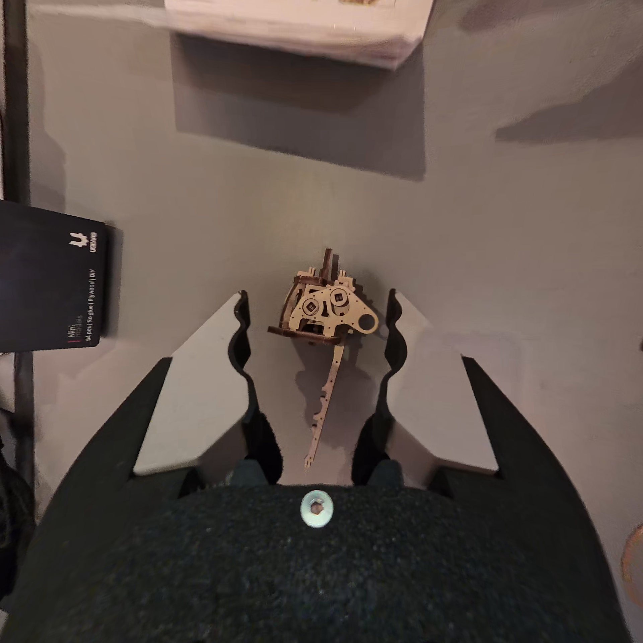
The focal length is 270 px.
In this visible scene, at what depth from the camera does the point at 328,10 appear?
0.15 m

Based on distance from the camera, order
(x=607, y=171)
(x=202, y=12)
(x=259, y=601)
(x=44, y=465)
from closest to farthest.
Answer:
1. (x=259, y=601)
2. (x=607, y=171)
3. (x=202, y=12)
4. (x=44, y=465)

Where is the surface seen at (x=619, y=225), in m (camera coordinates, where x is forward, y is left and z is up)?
(0.141, -0.155, 0.050)

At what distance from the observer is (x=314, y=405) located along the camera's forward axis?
0.632 ft

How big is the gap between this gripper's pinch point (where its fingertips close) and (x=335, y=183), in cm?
7.4

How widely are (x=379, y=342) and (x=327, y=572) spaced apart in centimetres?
14.2

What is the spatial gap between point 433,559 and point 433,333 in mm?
73

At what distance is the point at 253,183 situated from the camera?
0.18 m

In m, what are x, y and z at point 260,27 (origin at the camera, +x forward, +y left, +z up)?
(0.164, 0.037, 0.179)

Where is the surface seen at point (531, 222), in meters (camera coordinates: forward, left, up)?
(0.149, -0.116, 0.055)

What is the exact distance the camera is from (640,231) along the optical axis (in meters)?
0.14

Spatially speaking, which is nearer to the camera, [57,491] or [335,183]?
[57,491]

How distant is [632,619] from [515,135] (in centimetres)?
29.8

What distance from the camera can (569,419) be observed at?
0.521 feet

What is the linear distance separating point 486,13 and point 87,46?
10.12 inches

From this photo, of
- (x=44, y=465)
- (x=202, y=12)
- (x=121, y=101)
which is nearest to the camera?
(x=202, y=12)

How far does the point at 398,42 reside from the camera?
5.89 inches

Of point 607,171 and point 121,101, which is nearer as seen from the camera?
point 607,171

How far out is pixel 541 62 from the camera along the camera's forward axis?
5.43 inches

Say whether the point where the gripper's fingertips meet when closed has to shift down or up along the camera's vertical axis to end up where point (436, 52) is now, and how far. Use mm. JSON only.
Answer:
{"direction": "up", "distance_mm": 132}

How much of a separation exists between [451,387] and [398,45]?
187 millimetres

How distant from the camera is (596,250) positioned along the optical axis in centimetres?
14.5

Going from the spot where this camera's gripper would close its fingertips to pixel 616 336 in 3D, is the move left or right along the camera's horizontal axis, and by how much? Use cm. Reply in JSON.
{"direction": "right", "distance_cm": 16.2}

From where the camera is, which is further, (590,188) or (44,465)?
(44,465)

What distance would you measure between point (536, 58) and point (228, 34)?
17.7 cm

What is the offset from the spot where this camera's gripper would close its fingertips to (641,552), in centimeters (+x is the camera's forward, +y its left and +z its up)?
(0.7, -19.0, -15.1)

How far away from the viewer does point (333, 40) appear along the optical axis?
0.16 metres
